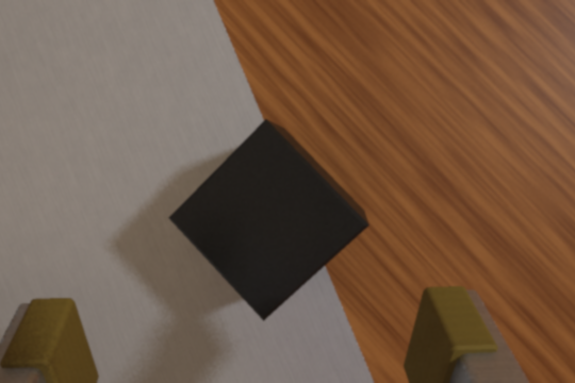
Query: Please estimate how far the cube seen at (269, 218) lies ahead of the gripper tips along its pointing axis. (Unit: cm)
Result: 4.6 cm
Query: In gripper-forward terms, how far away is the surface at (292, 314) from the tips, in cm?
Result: 6.1 cm
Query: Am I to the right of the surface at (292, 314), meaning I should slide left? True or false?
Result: false
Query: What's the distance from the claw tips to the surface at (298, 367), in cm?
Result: 9.8 cm
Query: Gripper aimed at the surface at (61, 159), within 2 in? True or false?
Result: false
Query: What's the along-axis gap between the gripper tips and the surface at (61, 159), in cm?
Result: 11.2 cm
